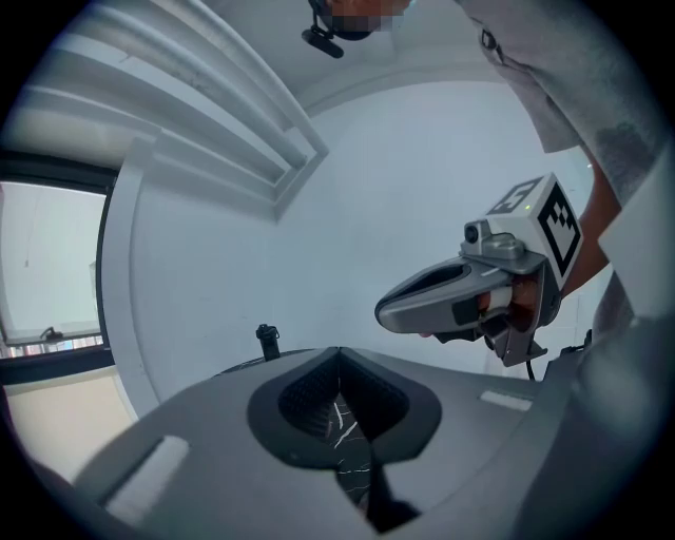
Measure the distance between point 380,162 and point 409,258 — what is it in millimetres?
642

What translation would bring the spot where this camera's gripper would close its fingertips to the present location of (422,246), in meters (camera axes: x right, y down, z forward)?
(0.463, -0.179, 0.696)

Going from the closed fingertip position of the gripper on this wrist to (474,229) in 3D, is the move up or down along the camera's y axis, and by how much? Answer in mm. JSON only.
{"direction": "up", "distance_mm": 90}

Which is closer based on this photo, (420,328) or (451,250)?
(420,328)

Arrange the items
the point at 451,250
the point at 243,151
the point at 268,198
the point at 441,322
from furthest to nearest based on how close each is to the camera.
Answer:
the point at 268,198 → the point at 243,151 → the point at 451,250 → the point at 441,322

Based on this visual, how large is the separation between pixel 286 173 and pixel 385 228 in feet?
3.130

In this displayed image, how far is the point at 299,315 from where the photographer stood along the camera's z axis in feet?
3.665

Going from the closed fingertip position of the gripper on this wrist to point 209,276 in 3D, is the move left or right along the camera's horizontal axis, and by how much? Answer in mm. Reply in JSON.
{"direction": "left", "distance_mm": 646}

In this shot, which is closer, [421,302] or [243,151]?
[421,302]

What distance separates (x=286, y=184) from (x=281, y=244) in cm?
50.8

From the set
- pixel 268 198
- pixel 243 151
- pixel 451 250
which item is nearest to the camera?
pixel 451 250

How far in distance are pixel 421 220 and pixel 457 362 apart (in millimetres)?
834

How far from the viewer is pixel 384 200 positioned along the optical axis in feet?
2.915

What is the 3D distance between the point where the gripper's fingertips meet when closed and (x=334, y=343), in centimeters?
100.6

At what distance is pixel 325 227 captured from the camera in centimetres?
104.1

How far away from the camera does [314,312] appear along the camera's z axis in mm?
1067

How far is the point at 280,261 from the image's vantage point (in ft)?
3.881

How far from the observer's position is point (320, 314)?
3.453 ft

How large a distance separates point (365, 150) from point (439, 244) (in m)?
0.782

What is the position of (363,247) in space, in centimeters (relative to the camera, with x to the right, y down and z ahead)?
(16.1, -13.1, 94.1)

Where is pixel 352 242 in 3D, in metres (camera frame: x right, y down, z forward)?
(0.101, -0.167, 0.967)

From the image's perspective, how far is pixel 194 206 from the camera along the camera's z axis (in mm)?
620

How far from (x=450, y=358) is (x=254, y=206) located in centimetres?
157.9

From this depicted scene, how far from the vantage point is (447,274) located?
13.5 cm

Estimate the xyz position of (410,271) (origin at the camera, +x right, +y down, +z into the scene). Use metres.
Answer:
(0.411, 0.014, 0.832)

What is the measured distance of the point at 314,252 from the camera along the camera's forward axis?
107.1cm
